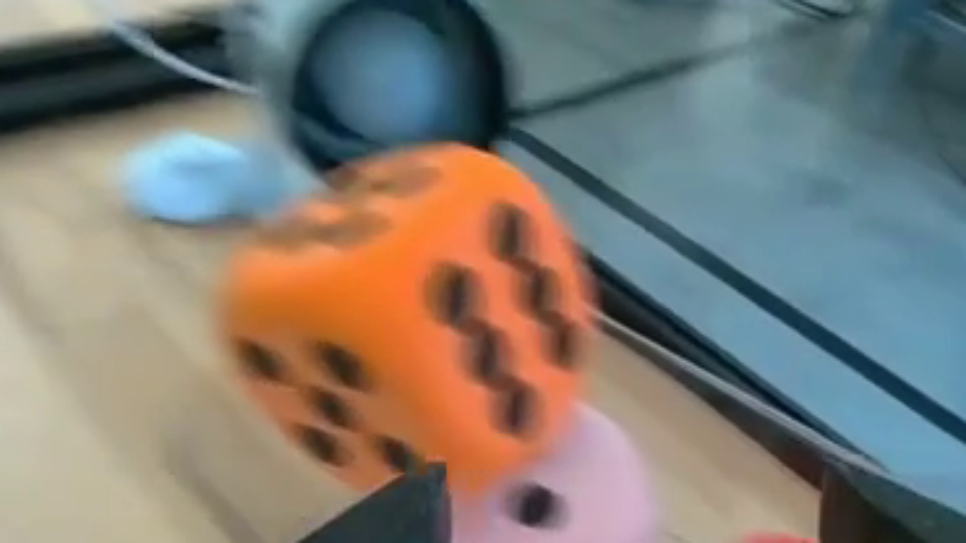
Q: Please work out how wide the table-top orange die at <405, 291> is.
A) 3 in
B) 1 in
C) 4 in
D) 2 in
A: C) 4 in
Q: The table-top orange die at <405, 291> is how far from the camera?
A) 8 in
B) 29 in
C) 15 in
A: A) 8 in
